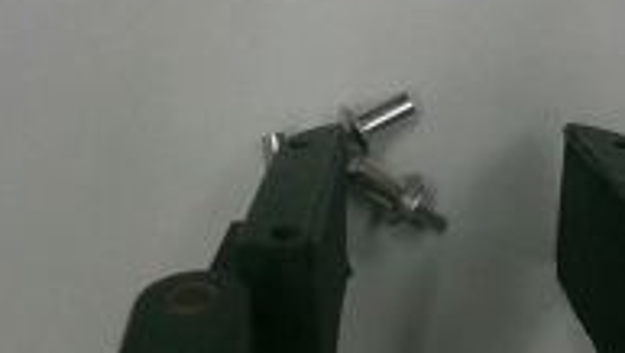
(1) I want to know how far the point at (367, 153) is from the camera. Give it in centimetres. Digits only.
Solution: 11.4
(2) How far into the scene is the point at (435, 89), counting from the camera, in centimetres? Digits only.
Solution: 11.3
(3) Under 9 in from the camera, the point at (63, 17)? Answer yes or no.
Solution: Yes
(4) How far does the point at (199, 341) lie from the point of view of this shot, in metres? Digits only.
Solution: 0.063
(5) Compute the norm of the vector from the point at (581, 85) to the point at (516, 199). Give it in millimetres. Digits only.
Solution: 21
